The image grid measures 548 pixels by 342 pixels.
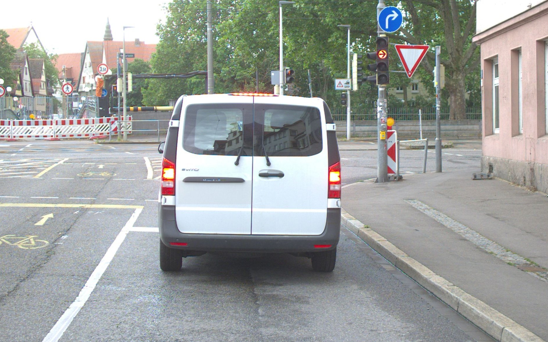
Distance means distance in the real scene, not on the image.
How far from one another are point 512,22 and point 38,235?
41.1 feet

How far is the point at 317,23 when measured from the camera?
49472mm

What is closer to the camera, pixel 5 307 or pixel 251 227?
pixel 5 307

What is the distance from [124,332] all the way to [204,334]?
2.02 feet

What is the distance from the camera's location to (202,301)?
9045mm

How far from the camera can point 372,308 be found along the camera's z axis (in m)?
8.94

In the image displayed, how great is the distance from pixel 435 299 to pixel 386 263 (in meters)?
2.16

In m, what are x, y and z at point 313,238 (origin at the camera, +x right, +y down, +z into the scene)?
(0.39, 0.65, 9.78)

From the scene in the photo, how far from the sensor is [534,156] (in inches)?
801

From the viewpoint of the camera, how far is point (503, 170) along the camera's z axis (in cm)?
2312

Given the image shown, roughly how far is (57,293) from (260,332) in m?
2.54

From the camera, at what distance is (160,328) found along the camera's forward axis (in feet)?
25.9

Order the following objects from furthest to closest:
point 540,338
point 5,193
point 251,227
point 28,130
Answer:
1. point 28,130
2. point 5,193
3. point 251,227
4. point 540,338

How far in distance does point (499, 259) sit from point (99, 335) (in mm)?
5726

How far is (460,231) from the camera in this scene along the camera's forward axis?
1439 cm

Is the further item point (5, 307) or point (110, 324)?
point (5, 307)

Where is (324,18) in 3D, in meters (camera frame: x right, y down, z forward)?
(2.81, -8.47, 55.91)

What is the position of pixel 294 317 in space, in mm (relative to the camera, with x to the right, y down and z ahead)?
(170, 1229, 8440)

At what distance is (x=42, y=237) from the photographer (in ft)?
43.9

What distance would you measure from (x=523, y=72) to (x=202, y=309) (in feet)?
47.4

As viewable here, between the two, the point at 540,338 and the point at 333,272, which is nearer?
the point at 540,338

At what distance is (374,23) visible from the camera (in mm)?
54753

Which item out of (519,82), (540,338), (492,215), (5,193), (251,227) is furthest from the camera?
(519,82)
